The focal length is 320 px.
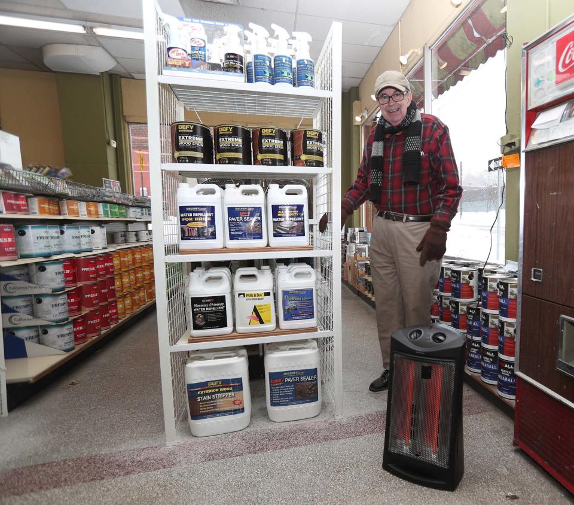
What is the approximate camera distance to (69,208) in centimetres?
262

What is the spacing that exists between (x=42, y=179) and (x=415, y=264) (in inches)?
103

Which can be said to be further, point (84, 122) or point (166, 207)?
point (84, 122)

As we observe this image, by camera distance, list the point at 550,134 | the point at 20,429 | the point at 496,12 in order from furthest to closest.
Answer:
the point at 496,12
the point at 20,429
the point at 550,134

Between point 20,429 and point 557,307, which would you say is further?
point 20,429

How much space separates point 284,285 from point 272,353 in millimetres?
372

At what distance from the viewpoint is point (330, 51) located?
1.66 m

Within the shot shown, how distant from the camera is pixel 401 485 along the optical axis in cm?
129

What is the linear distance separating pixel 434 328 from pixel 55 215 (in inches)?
109

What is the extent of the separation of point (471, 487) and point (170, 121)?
2248 millimetres

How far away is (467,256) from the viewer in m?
3.02

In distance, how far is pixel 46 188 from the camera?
2342mm

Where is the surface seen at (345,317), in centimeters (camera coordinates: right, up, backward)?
(68, -75, -370)

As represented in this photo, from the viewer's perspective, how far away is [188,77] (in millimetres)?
1488

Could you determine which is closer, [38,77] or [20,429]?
[20,429]

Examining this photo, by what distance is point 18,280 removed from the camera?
2.21 meters

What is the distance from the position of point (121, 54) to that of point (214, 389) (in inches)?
208

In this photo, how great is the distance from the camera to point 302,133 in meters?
1.65

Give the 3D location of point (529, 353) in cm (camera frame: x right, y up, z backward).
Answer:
(102, -42, -134)

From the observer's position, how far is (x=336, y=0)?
12.0ft

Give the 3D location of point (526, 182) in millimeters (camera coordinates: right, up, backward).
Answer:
(990, 290, -1322)

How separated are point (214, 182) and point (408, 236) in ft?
4.23

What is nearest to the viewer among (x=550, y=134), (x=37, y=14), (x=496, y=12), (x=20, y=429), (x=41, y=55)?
(x=550, y=134)
